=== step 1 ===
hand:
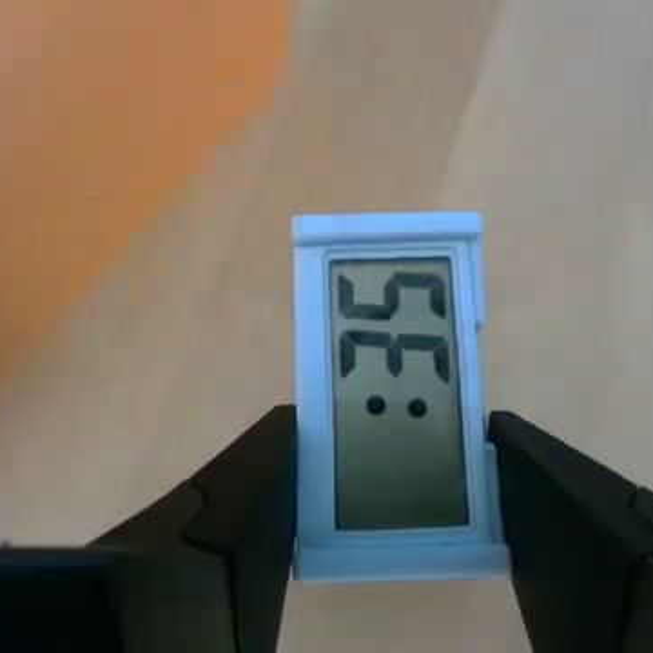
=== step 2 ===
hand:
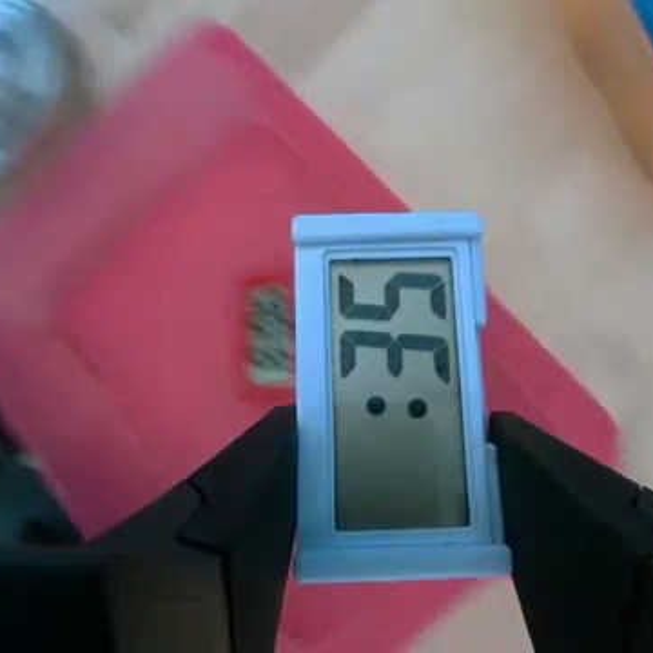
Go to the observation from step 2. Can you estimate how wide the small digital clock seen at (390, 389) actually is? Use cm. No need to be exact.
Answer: about 3 centimeters
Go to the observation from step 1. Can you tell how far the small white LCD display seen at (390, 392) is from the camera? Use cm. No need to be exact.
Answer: about 10 centimeters
